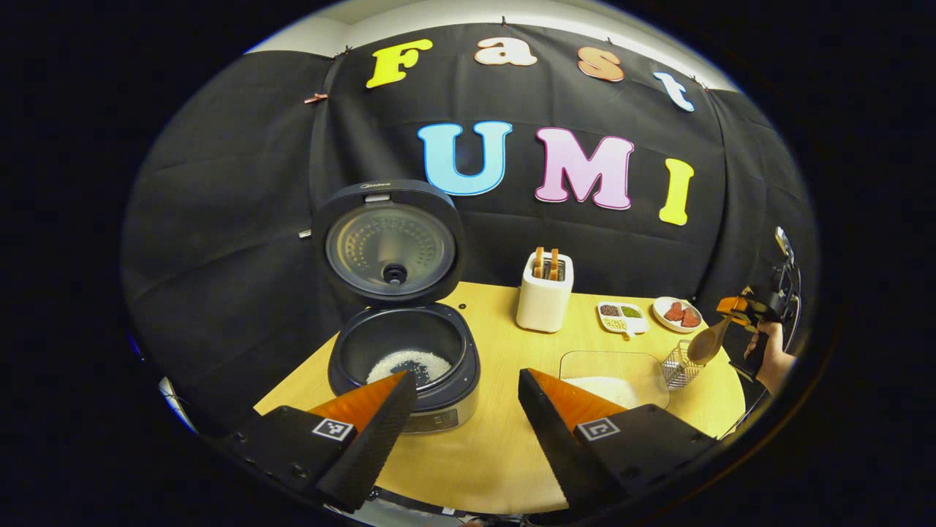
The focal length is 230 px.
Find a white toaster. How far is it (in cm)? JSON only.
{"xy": [545, 293], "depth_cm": 51.7}
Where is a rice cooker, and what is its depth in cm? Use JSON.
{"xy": [404, 365], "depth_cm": 40.3}
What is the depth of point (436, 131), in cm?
72.0
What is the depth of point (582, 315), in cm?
62.8
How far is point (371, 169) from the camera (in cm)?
80.3
